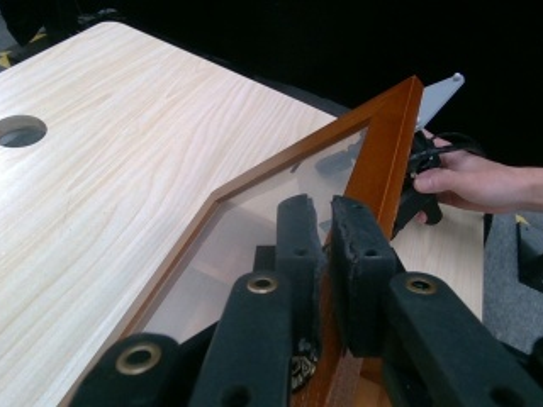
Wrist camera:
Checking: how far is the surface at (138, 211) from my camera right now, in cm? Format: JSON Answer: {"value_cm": 36}
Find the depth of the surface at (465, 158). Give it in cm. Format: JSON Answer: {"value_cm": 36}
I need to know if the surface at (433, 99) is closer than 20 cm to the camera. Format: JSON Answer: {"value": false}
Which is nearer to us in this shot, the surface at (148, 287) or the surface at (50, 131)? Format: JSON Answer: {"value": "surface at (148, 287)"}
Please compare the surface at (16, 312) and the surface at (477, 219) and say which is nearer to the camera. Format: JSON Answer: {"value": "surface at (16, 312)"}
